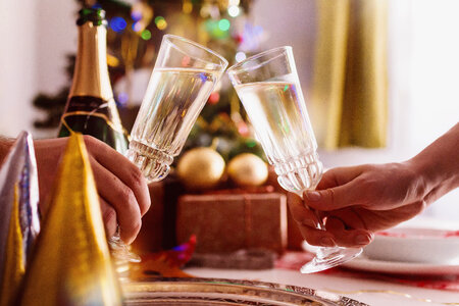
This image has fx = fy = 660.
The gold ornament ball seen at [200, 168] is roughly 0.07 m across.
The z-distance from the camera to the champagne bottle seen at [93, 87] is 0.80 m.
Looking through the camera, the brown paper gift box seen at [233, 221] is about 0.94 m away.
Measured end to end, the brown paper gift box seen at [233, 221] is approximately 0.16 m.
